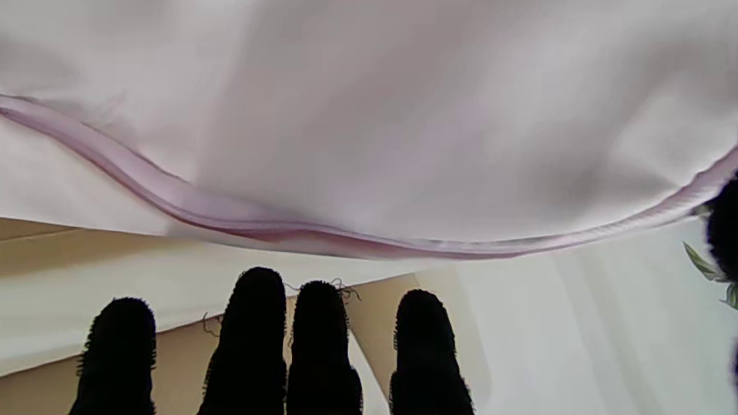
Is the surface at x=28, y=312 at less than 20 in from the camera?
Answer: yep
Going by depth from the camera, is the surface at x=135, y=287 the nearer one relative to the surface at x=626, y=412?
Answer: yep
Can you tell me which is farther away, the surface at x=730, y=313 or the surface at x=560, y=372? Reply in plain English.
Answer: The surface at x=730, y=313 is the farther one.
Range to the surface at x=702, y=362 in inches? Reply in plain English.
Answer: Depth: 23.0 in.
Is the surface at x=537, y=289 out past 9 in from the camera?
Answer: yep
Find the real distance, not the image one, between the surface at x=537, y=289 and the surface at x=28, y=312. (Unit: inches) Reply in plain English.
Answer: Estimated: 18.3 in.
